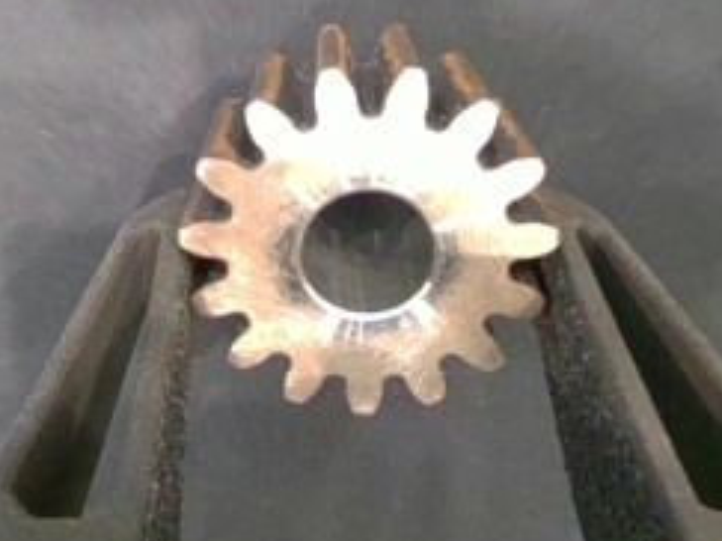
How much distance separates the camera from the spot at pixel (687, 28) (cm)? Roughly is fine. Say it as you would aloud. Fourteen centimetres.
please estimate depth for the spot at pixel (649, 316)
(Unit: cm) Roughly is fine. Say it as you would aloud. Ten centimetres.
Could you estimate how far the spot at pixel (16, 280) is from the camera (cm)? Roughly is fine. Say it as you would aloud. Fifteen centimetres.
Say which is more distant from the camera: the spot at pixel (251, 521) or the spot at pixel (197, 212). The spot at pixel (251, 521).
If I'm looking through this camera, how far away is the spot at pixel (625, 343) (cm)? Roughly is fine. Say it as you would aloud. Ten centimetres.
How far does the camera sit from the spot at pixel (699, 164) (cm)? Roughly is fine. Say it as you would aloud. Fifteen centimetres.
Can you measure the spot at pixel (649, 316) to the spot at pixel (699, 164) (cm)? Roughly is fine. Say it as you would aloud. Six centimetres.
